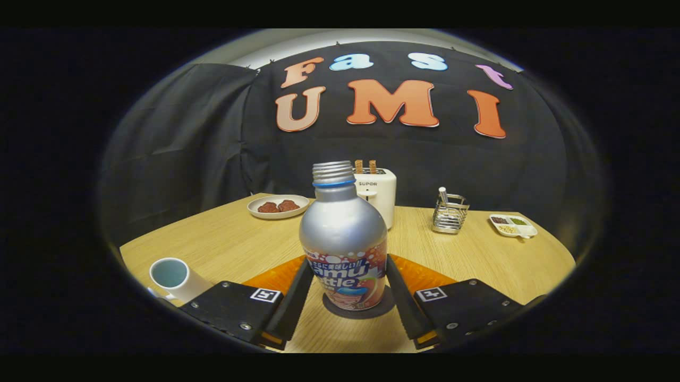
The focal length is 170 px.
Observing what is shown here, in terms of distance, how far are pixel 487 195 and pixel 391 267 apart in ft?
2.363

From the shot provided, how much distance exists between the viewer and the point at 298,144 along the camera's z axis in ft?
2.609

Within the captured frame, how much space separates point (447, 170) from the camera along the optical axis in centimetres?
59.6

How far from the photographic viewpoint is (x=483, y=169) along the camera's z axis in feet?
1.750

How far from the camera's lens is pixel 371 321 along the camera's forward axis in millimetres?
159

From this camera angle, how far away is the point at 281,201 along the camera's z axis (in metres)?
0.657

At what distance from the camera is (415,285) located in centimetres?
8.4

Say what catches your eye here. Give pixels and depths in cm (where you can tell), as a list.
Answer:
- bottle (343, 239): 9.9 cm
- round dark coaster (359, 309)
- cup (175, 278)

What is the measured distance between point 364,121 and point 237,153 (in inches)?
27.30

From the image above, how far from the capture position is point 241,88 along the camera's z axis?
682 mm

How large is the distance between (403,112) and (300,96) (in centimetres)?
50.2

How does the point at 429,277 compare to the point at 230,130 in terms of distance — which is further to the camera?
the point at 230,130

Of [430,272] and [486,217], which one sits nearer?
[430,272]

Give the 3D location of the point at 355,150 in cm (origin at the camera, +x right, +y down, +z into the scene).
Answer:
(4.1, -22.7, 70.6)

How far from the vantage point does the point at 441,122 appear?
54.0cm

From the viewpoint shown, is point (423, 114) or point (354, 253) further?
point (423, 114)

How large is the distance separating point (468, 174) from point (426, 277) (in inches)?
26.39

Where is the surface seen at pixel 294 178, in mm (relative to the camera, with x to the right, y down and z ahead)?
(-264, -119, 866)
